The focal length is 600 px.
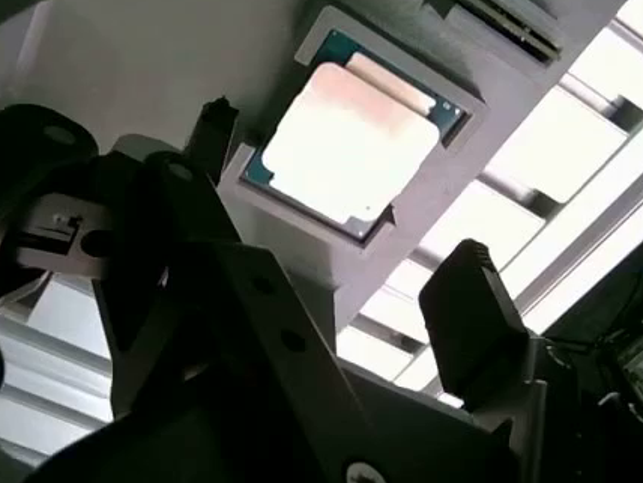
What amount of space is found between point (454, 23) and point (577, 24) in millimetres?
48

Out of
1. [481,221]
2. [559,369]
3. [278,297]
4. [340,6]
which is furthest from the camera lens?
[481,221]

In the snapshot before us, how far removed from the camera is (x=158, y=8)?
168 mm

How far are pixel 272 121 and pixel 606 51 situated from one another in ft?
0.34

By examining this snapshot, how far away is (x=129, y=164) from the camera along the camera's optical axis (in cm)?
11.5

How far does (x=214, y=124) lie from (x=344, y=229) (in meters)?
0.07

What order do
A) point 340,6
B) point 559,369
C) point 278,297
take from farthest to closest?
point 340,6 → point 559,369 → point 278,297

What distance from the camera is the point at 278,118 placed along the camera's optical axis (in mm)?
181

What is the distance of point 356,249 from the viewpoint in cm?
20.1

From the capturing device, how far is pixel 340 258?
8.58 inches

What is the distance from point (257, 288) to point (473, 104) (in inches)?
4.33

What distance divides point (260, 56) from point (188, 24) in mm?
23

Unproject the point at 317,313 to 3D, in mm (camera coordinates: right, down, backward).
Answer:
(-1, 25, -208)

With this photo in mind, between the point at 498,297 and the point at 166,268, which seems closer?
the point at 166,268

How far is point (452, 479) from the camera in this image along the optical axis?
0.08m

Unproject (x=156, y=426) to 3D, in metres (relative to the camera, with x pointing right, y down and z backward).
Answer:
(-0.020, 0.022, -0.070)

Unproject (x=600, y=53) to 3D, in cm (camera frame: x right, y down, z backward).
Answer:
(8.6, -5.8, -18.6)

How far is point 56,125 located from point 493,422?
95 millimetres

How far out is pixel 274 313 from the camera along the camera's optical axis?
8.6cm

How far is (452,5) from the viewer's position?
0.15 m

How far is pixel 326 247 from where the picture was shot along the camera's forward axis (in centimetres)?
21.5

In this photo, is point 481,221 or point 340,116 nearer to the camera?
point 340,116

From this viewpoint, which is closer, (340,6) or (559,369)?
(559,369)
